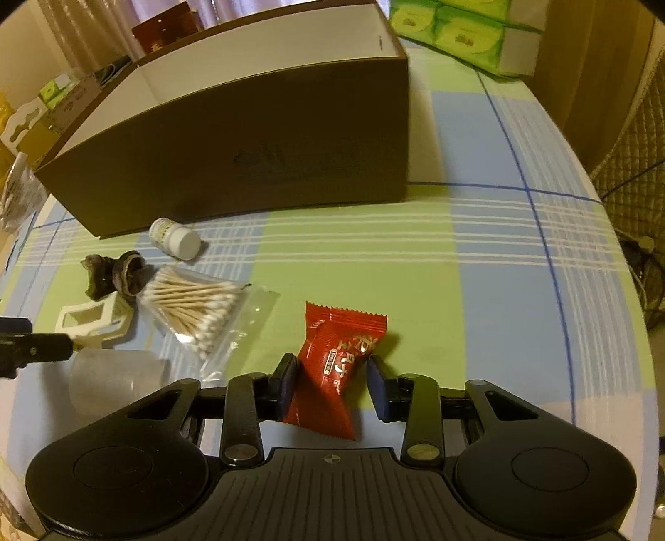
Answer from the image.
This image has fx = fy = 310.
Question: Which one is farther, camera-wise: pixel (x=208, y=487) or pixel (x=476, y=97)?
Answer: pixel (x=476, y=97)

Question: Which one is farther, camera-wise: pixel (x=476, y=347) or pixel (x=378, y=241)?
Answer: pixel (x=378, y=241)

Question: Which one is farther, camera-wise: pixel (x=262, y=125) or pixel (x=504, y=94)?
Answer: pixel (x=504, y=94)

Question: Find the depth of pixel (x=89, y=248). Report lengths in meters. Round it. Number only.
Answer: 0.29

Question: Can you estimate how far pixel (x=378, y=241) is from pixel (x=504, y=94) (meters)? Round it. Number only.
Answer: 0.30

